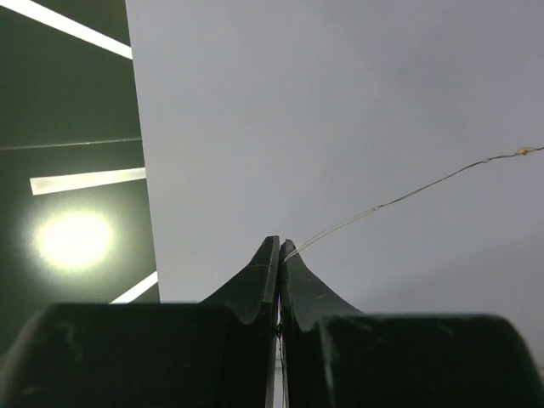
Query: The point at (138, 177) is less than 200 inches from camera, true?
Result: yes
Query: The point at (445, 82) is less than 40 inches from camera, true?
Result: yes
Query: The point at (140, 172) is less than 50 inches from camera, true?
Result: no
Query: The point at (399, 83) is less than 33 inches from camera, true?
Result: yes
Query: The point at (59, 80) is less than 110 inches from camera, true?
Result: yes
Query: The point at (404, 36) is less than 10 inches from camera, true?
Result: no
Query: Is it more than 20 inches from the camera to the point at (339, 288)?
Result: yes
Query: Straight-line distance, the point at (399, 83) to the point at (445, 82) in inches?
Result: 3.4
